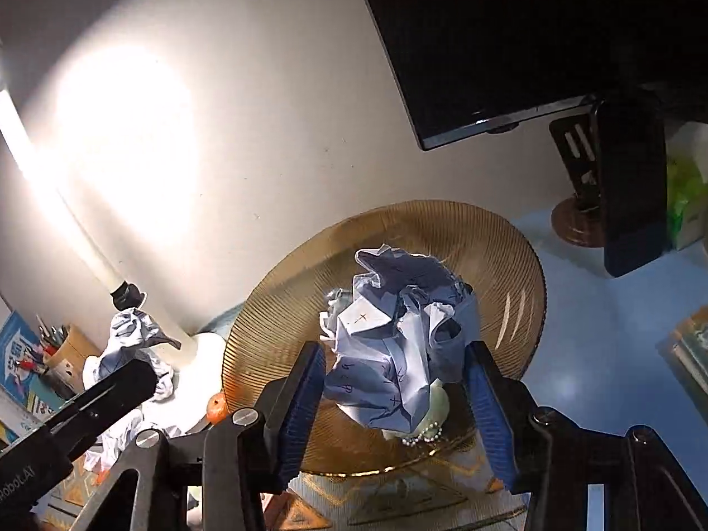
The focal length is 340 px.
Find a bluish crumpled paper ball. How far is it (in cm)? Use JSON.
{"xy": [398, 347], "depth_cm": 10.5}
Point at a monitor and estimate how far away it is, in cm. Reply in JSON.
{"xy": [499, 6], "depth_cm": 16.2}
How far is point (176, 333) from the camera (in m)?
0.354
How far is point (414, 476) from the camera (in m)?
0.211
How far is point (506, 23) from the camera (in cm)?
17.0
